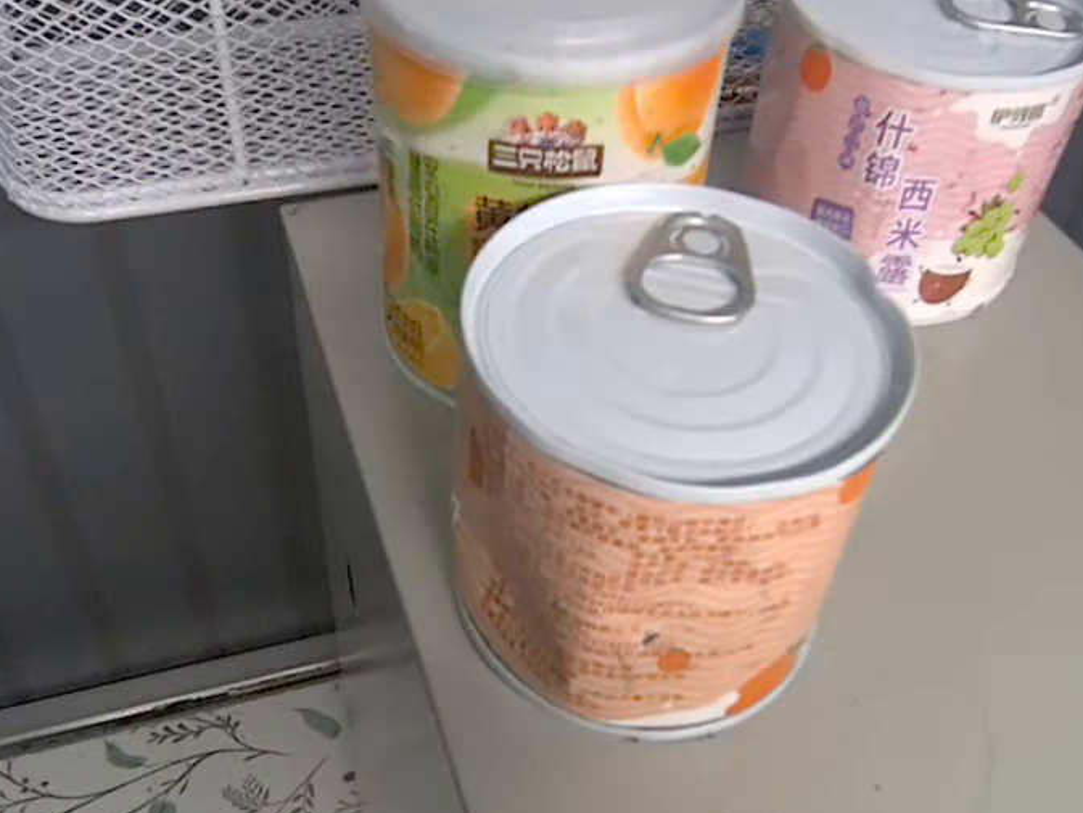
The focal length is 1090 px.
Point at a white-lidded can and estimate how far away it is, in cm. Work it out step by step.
Location: (943, 39)
Opposite edges: (774, 48), (1055, 169)
Size in pixels = √((1055 - 774)² + (169 - 48)²) = 306 px
Actual size ≈ 7.0 cm
Depth = focal length · actual size / size in pixels = 1090 · 7.0 / 306 = 24.9 cm
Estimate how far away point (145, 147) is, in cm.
29.5
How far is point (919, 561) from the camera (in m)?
0.23
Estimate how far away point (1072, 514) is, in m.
0.24
